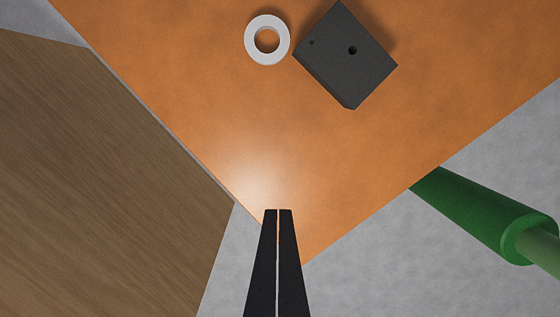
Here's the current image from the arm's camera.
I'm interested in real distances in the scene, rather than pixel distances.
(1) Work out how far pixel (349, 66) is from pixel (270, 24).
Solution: 10.8 centimetres
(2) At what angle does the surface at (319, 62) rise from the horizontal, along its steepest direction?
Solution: 0°
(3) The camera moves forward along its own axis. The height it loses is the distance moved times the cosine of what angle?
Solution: 14°
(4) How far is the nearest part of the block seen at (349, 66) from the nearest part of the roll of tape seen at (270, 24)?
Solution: 0.6 centimetres
